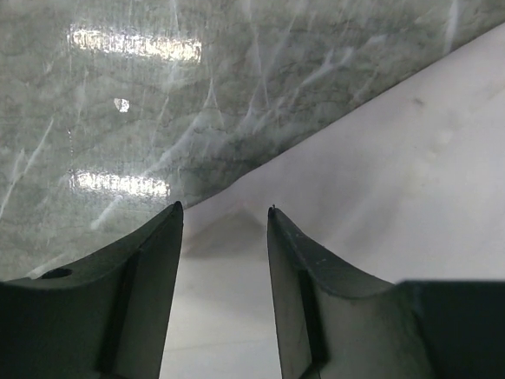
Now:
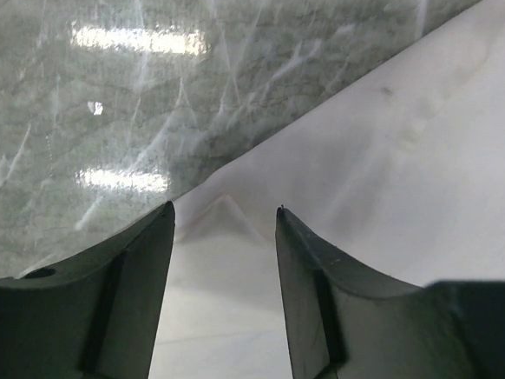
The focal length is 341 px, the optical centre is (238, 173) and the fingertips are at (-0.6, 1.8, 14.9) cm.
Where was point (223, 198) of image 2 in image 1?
[243, 205]
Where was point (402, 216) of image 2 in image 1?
[420, 230]
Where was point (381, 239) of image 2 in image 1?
[397, 253]
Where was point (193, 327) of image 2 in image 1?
[201, 335]
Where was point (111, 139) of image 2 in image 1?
[135, 137]
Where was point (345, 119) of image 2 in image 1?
[374, 128]
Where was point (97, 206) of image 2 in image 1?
[115, 206]
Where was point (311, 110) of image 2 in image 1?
[341, 118]
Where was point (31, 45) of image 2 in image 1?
[61, 38]
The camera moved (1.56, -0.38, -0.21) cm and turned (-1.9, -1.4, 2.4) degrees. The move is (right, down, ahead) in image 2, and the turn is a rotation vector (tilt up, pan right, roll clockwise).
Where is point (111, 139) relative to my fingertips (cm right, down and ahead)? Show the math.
Match in image 1: (135, 137)
Lens distortion: small
Without the rotation = (135, 137) rotated by (1.9, 1.4, -2.4) degrees = (142, 130)
Shift in x = 142 − 111 = 31 px
Pixels from centre = 142 − 238 = -96 px
Depth = (focal length × move right − pixels from centre × move ahead) ÷ shift = (341 × 1.56 − (-96) × (-0.21)) ÷ 31 = (531.96 − 20.16) ÷ 31 = 511.8 ÷ 31 = 16.5 cm
Right of the camera = (x − centre x) × depth ÷ focal length = (111 − 238) × 16.5 ÷ 341 = -6.1 cm
Down from the camera = (y − centre y) × depth ÷ focal length = (139 − 173) × 16.5 ÷ 341 = -1.6 cm
Offset = (right, down, depth) − fingertips = (-6.1, -1.6, 16.5) − (-0.6, 1.8, 14.9) = (-5.5, -3.4, 1.6) cm
Between the fingers? no
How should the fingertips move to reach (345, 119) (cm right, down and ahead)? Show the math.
Match in image 1: (374, 128)
Lens distortion: small
Without the rotation = (374, 128) rotated by (1.9, 1.4, -2.4) degrees = (382, 110)
Shift in x = 382 − 345 = 37 px
Pixels from centre = 382 − 238 = 144 px
Depth = (focal length × move right − pixels from centre × move ahead) ÷ shift = (341 × 1.56 − 144 × (-0.21)) ÷ 37 = (531.96 − (-30.24)) ÷ 37 = 562.2 ÷ 37 = 15.2 cm
Right of the camera = (x − centre x) × depth ÷ focal length = (345 − 238) × 15.2 ÷ 341 = 4.8 cm
Down from the camera = (y − centre y) × depth ÷ focal length = (119 − 173) × 15.2 ÷ 341 = -2.4 cm
Offset = (right, down, depth) − fingertips = (4.8, -2.4, 15.2) − (-0.6, 1.8, 14.9) = (5.4, -4.2, 0.3) cm
Between the fingers? no
